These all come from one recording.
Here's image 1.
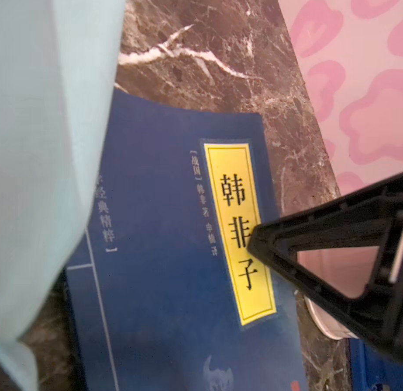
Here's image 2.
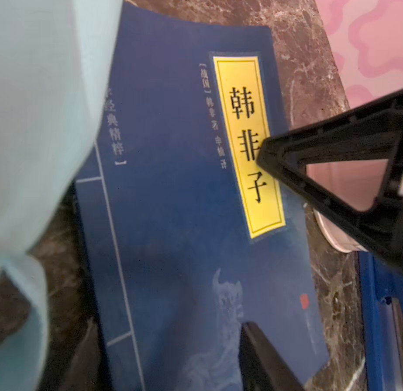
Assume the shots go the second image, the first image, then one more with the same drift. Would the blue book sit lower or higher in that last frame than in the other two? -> lower
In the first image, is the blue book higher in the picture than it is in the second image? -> no
